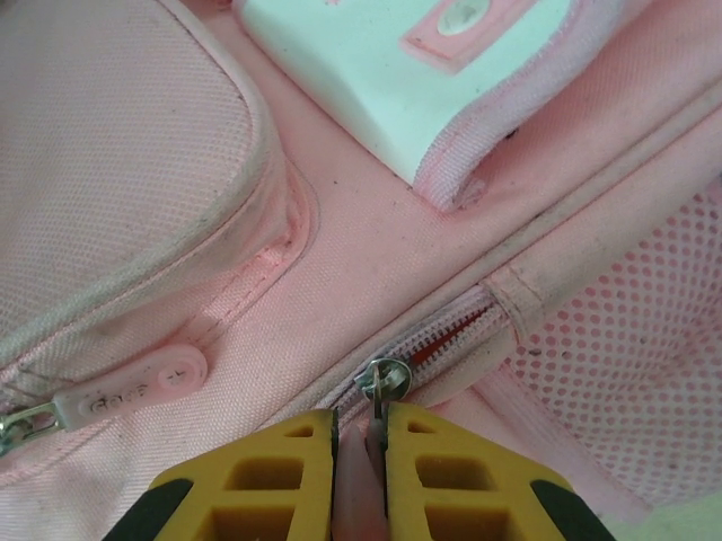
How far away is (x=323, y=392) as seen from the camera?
0.100m

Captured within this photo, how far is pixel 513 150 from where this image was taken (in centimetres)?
10.3

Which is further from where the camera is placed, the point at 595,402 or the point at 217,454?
the point at 595,402

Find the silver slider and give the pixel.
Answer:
(385, 377)

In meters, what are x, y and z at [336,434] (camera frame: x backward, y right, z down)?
(-0.083, -0.005, 0.031)

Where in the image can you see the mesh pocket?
(632,338)

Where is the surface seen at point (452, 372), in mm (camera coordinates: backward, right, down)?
(-98, 20, 23)

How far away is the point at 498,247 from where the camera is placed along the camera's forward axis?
101 millimetres

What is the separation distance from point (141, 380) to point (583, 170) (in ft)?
0.388

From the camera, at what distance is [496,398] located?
0.369ft

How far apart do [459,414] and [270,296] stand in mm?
56

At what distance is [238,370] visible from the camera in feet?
0.360

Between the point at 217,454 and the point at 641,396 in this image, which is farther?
the point at 641,396

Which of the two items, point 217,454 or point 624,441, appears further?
point 624,441

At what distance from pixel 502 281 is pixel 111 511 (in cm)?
12.1

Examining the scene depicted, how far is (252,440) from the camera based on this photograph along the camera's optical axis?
0.076 m

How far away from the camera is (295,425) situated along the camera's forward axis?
0.268 ft

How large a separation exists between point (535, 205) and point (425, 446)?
0.196 feet

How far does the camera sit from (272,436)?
7.7 centimetres
